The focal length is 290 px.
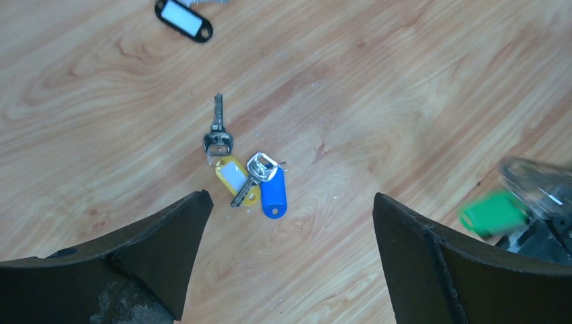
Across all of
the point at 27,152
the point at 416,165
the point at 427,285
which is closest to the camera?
the point at 427,285

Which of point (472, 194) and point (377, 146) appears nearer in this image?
point (377, 146)

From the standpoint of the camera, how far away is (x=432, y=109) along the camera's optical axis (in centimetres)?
29.6

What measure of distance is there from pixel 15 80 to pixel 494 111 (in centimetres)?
43.7

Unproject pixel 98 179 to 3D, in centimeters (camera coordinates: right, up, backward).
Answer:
(-15.2, -1.2, -22.9)

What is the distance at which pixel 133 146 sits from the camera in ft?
0.77

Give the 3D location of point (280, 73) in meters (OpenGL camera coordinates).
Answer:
(-0.009, 0.081, -0.260)

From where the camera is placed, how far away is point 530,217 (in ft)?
1.07

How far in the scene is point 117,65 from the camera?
23.0 cm

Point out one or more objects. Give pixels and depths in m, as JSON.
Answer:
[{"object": "blue-tagged key", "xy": [272, 192], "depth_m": 0.255}, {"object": "yellow-tagged key", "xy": [231, 174], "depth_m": 0.248}, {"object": "black-tagged key", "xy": [183, 17], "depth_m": 0.236}]

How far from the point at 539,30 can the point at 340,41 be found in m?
0.24

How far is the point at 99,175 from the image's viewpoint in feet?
0.75

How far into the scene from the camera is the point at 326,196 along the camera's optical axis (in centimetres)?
27.2

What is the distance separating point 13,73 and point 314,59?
0.772 ft

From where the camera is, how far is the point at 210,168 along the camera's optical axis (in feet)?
0.81

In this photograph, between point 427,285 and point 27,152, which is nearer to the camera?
point 427,285

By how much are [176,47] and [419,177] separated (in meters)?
0.26

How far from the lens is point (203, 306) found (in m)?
0.25
